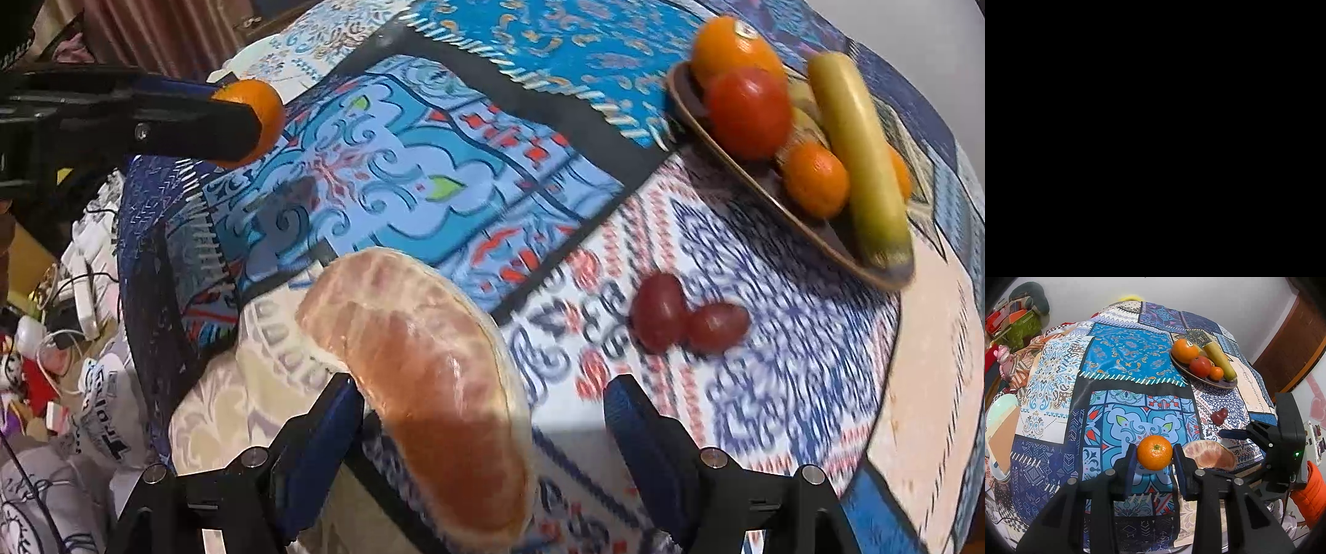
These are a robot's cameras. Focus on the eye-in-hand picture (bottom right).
The distance from the camera to the plate at pixel (1226, 383) minus the distance to the patchwork tablecloth at pixel (1121, 362) comes out to 43 mm.
Comparing how far the peeled pomelo segment at pixel (1209, 455) and the small mandarin at pixel (1155, 455) are from the camera, the farther is the peeled pomelo segment.
Relative to the camera, the yellow-green banana at pixel (1218, 361) sits at a depth of 270 mm.
The picture puts the little tangerine at pixel (1216, 373) at a depth of 263 mm.
Measured from the camera, the tomato at pixel (1200, 366) is 241 mm away.
distance from the peeled pomelo segment at pixel (1209, 455) to the tomato at pixel (1200, 366) is roughly 171 mm
Depth comparison of the spot at (1205, 394) and the spot at (1259, 403): the farther is the spot at (1259, 403).
